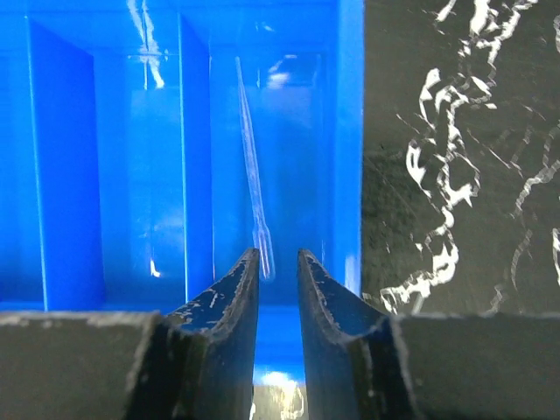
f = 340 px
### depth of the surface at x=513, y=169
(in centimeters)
approximately 23.8 centimeters

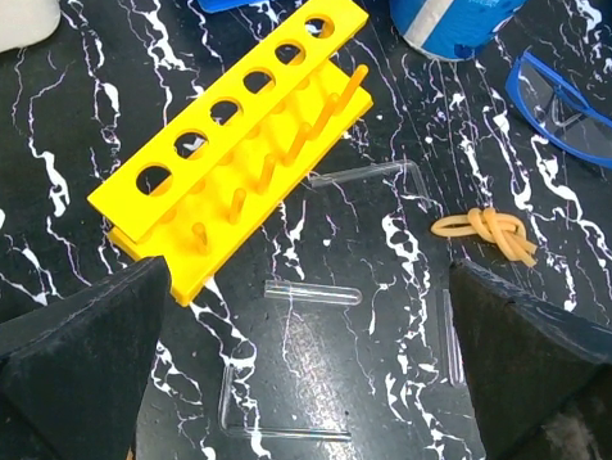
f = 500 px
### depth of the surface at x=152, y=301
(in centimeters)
approximately 13.7 centimeters

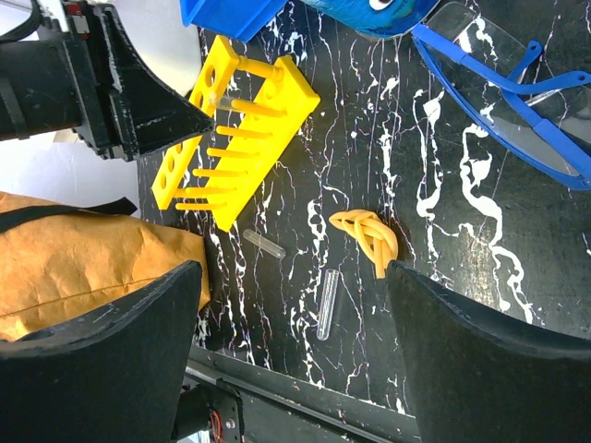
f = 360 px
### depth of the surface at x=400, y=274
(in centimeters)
approximately 13.0 centimeters

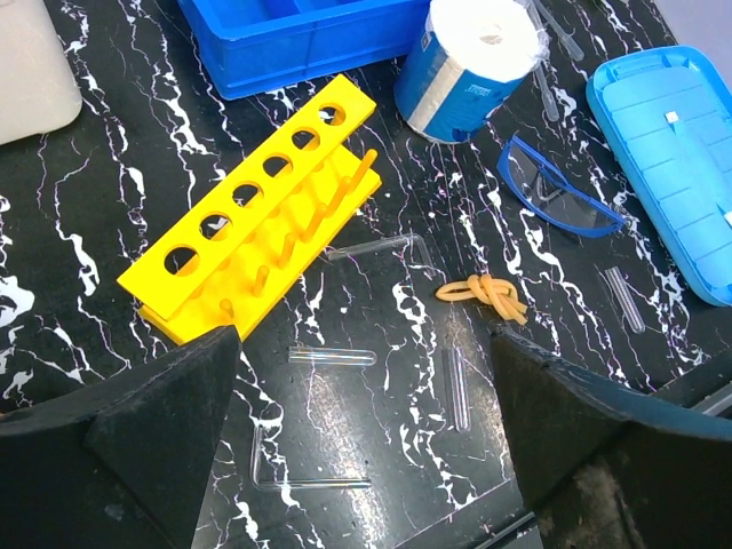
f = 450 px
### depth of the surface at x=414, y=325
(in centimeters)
approximately 41.4 centimeters

